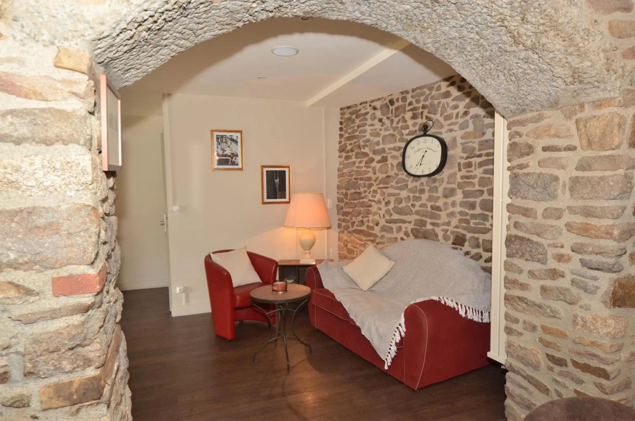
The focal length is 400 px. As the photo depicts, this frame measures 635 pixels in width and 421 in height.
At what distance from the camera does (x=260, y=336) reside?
4074 millimetres

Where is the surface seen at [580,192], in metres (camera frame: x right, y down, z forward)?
(1.33, -0.09, 2.01)

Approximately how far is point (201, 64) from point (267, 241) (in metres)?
2.37

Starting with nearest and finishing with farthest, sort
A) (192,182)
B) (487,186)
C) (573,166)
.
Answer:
(573,166) < (487,186) < (192,182)

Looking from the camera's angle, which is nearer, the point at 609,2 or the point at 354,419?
the point at 609,2

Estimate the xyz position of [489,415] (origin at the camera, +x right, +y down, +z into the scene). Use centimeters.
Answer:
(112, 133, 259)

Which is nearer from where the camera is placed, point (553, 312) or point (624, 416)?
point (624, 416)

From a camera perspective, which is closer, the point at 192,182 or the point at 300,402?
the point at 300,402

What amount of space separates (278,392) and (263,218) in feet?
8.30

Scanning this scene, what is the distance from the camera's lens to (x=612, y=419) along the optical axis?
150cm

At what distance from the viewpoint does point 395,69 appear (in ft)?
11.7

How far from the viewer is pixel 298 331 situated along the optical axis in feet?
13.6

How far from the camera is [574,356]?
2.09 m

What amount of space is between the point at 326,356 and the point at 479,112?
2498 millimetres

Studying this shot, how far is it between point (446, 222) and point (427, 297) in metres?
0.85

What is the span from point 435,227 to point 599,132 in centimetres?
210

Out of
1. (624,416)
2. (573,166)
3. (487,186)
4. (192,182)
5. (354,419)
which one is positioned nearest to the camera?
(624,416)

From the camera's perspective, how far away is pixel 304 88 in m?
4.46

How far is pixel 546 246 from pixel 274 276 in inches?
110

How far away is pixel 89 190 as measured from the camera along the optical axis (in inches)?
47.7

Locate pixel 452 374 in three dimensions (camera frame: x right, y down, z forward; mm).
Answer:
(1008, 1226, 2977)

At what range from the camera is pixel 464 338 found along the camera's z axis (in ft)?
9.79

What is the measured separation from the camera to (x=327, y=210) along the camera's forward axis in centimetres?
532
